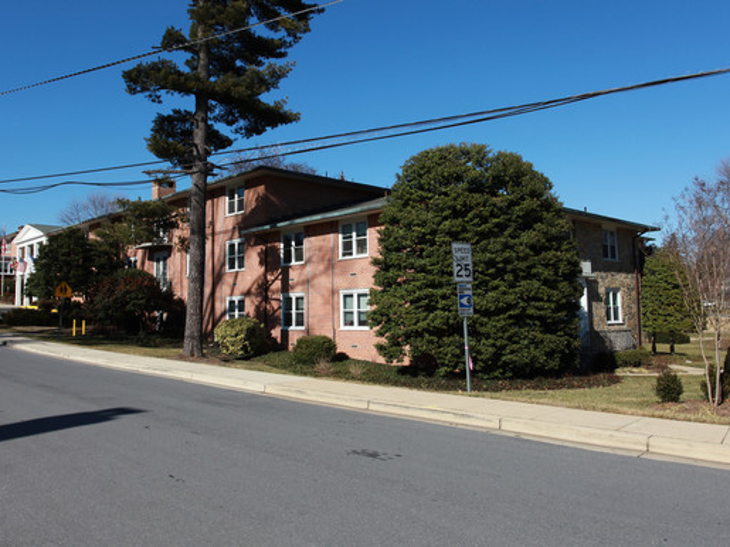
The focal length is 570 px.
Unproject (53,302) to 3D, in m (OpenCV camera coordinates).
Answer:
(-20.85, 1.94, 36.95)

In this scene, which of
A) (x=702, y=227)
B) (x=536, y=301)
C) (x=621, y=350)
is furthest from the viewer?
(x=621, y=350)

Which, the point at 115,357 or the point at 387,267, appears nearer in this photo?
the point at 387,267

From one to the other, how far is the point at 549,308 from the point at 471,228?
288 centimetres

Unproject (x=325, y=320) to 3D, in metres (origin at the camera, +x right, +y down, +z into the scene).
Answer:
(-1.65, 1.96, 23.58)

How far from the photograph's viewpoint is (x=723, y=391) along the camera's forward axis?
38.0 ft

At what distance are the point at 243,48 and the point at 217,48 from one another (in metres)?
1.00

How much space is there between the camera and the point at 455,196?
15.3 meters

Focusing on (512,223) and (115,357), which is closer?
(512,223)

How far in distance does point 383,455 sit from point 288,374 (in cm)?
975

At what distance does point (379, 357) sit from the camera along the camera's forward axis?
21566 millimetres

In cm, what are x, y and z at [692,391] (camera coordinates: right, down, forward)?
(767, 278, 1397)

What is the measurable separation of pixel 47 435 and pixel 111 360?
12.1 metres

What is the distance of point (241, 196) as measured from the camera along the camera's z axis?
2792cm

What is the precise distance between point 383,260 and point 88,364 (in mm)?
10442

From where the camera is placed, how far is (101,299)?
28556 mm

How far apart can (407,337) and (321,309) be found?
8.73 m

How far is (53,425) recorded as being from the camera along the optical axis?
8.23 meters

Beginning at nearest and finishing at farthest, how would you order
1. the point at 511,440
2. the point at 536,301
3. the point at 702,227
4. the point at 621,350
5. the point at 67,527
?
the point at 67,527
the point at 511,440
the point at 702,227
the point at 536,301
the point at 621,350

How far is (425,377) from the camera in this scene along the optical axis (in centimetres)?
1665

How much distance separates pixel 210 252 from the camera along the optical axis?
2973cm

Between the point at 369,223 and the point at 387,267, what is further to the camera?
the point at 369,223

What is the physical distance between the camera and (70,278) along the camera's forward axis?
1258 inches
